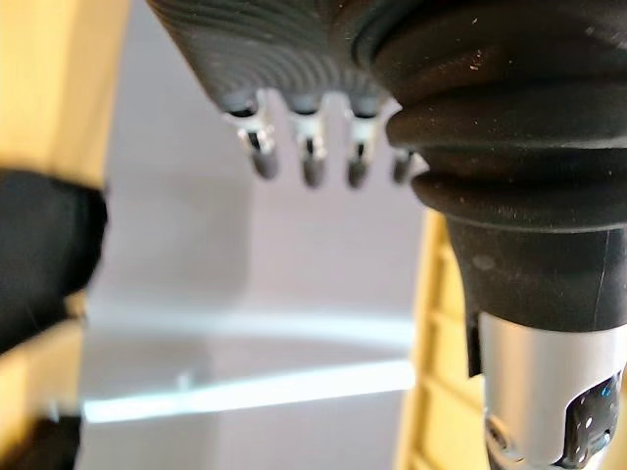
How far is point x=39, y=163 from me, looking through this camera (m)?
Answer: 0.26 meters
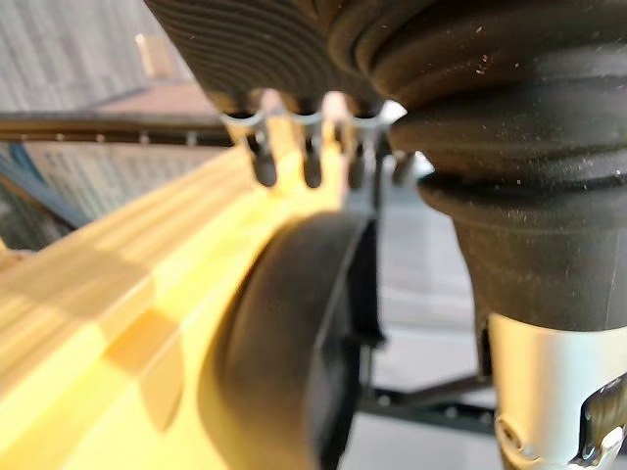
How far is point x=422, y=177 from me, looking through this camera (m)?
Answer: 0.06 meters
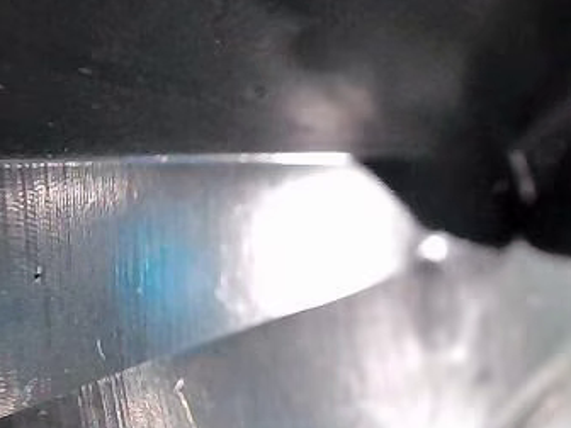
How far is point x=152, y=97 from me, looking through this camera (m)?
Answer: 0.08 meters
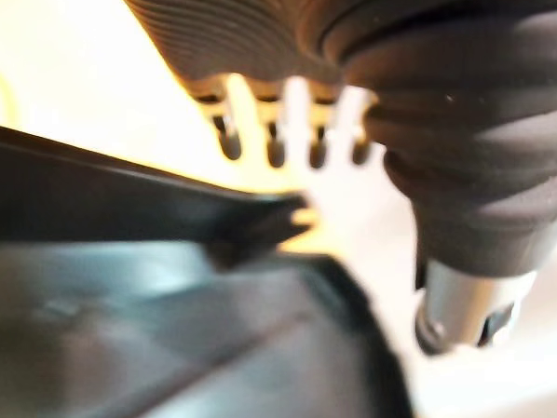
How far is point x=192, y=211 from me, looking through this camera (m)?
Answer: 0.11 meters
